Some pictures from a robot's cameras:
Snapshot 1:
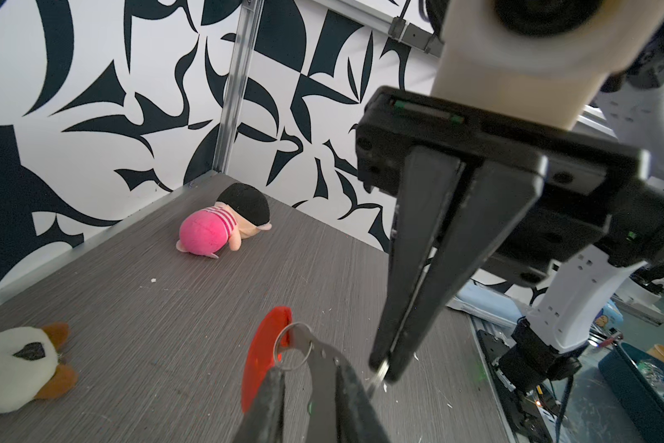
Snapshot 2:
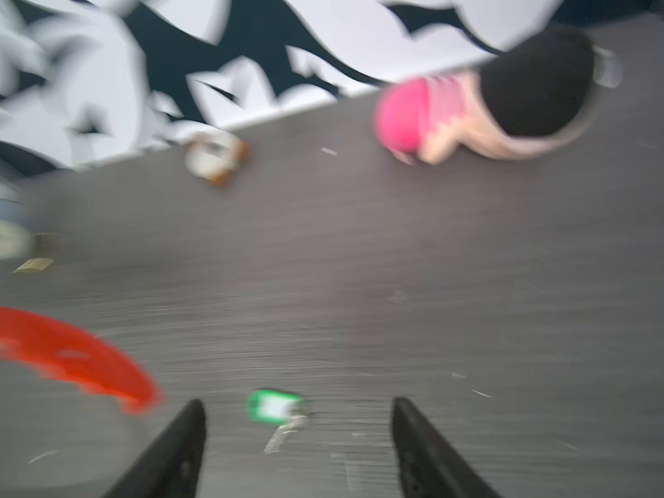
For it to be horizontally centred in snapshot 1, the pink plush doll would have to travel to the right.
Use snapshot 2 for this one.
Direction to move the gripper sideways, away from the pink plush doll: left.
